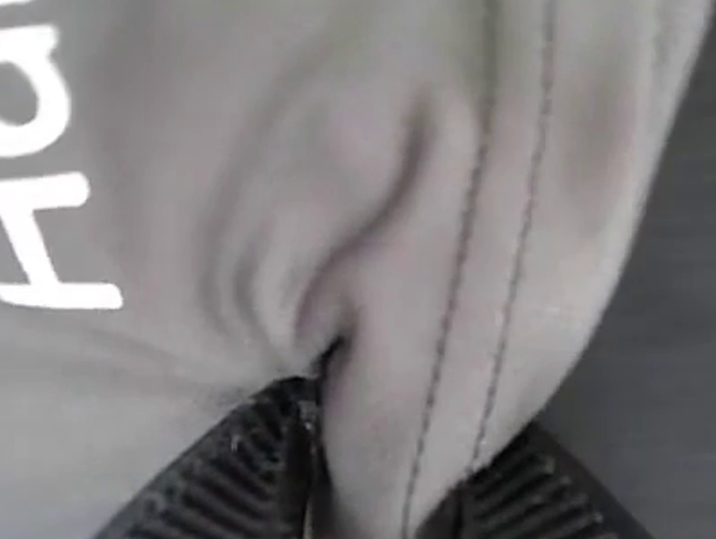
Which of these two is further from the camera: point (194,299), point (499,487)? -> Point (194,299)
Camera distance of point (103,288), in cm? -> 12.8 cm
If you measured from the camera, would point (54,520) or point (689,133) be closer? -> Point (689,133)
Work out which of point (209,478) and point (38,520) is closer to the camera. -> Point (209,478)
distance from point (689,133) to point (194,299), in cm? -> 7.6 cm
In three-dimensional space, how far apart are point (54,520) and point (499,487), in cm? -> 7.9 cm
